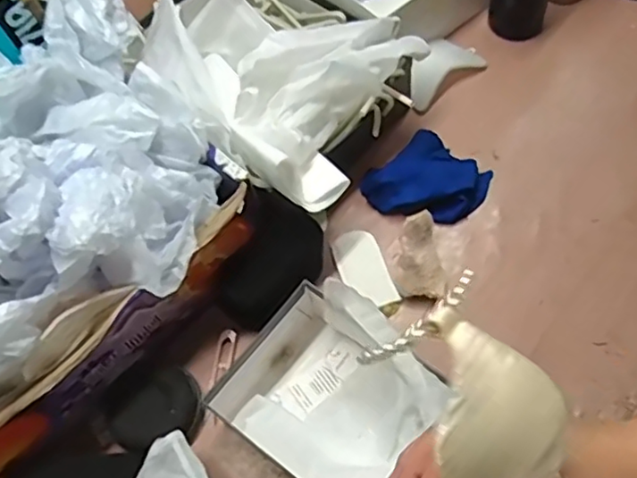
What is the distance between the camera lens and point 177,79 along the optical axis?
705 mm

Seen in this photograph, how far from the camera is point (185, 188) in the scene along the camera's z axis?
62.6 cm

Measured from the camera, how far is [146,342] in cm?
65.2

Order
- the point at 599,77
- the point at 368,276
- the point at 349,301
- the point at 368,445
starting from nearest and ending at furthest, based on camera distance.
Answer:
the point at 349,301 → the point at 368,445 → the point at 368,276 → the point at 599,77

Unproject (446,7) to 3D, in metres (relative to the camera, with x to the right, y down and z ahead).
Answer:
(0.172, -0.304, 0.827)

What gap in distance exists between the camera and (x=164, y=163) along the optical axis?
64.8cm

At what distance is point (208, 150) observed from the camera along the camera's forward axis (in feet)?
2.102

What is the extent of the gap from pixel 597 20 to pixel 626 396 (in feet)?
1.791

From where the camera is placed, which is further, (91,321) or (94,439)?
(94,439)

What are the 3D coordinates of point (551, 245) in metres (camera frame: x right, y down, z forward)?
(0.282, 0.008, 0.724)

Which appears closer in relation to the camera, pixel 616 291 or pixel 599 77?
pixel 616 291

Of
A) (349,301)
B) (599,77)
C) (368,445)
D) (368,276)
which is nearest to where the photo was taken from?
(349,301)

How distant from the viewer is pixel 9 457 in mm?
610

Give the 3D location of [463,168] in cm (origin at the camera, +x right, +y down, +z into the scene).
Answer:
(17.7, -8.4, 74.2)

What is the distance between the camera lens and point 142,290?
586mm

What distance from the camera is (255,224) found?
0.691 m

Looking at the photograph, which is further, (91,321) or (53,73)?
(53,73)

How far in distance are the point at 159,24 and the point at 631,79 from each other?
1.968 feet

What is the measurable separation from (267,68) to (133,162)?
0.168m

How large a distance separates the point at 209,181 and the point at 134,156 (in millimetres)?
86

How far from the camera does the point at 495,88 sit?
0.841 m

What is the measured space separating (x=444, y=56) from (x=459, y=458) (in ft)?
2.185

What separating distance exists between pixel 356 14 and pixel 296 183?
0.271m
